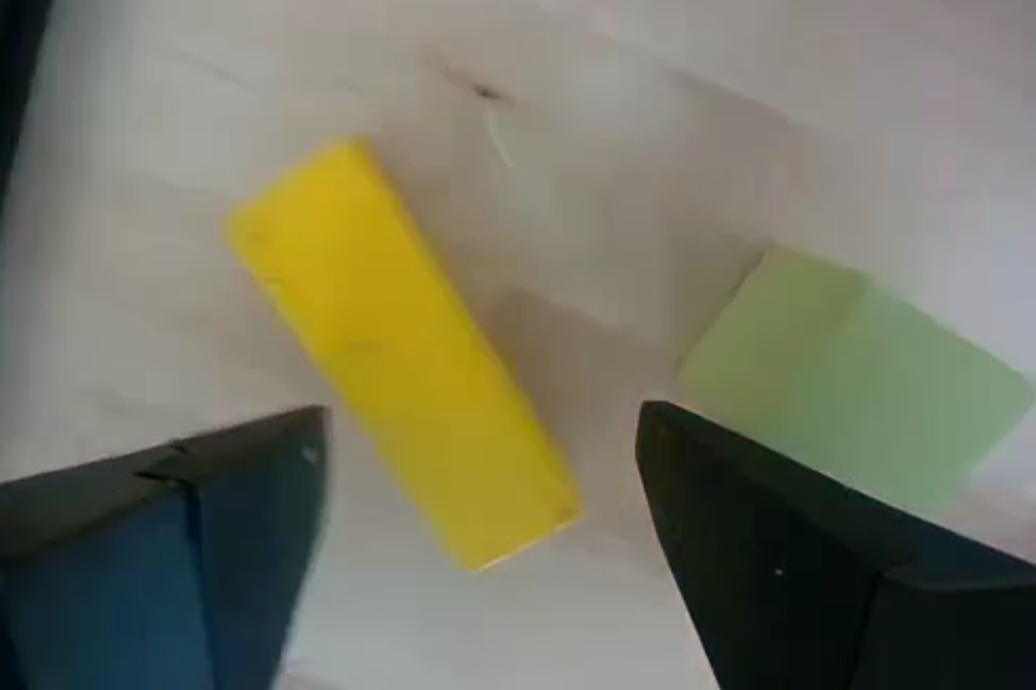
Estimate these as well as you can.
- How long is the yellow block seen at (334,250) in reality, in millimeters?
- Roughly 77 millimeters at its longest.
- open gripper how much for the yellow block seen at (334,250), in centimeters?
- 2.5 centimeters wide.
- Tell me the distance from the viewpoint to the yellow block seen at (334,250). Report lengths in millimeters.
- Around 111 millimeters.
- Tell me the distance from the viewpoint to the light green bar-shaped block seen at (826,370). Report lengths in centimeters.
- It's 9.5 centimeters away.
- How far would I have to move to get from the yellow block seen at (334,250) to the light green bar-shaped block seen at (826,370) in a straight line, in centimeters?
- It's about 7.5 centimeters.
